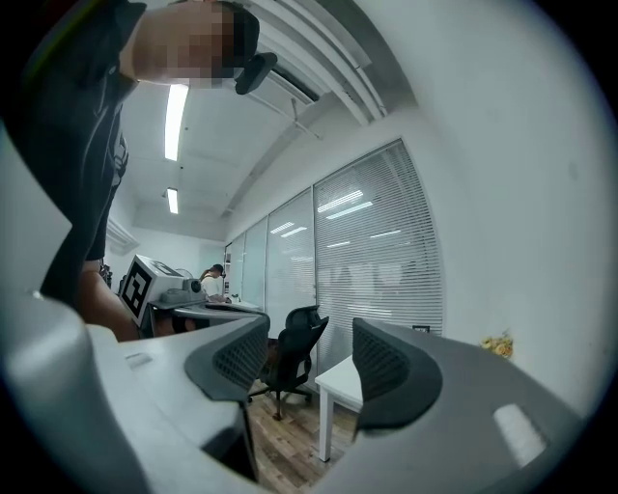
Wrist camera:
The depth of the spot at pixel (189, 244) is 435 centimeters.
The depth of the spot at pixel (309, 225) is 180 centimeters.
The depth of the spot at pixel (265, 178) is 314 centimeters.
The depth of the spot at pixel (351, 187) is 142 centimeters.
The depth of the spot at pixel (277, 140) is 243 centimeters.
